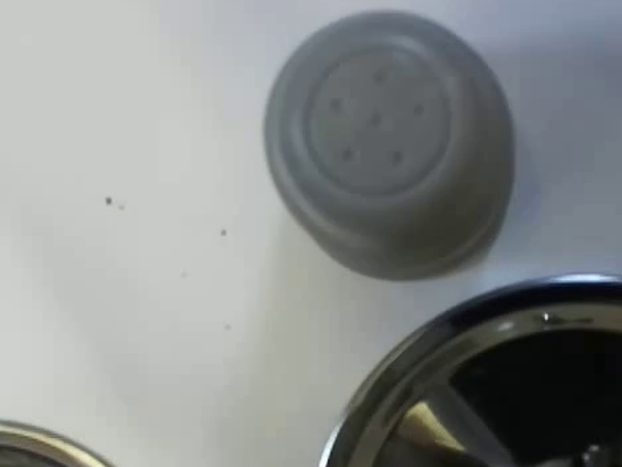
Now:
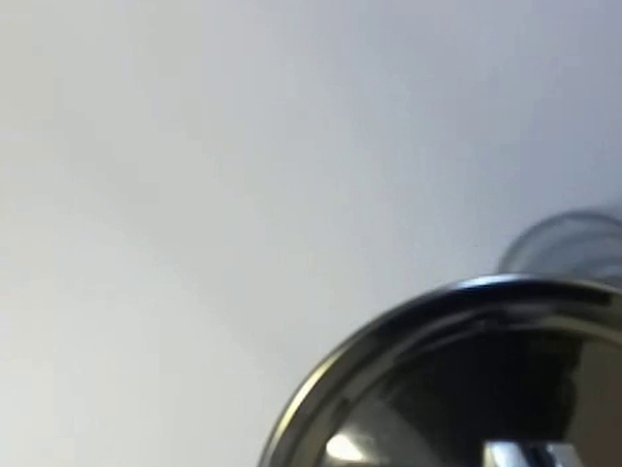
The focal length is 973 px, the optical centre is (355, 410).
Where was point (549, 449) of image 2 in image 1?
moved
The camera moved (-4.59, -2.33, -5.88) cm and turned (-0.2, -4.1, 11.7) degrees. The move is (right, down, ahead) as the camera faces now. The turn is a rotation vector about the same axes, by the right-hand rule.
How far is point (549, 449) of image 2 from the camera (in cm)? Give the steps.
Match in image 1: it moved, so can't triangulate
Depth ≈ 16.8 cm
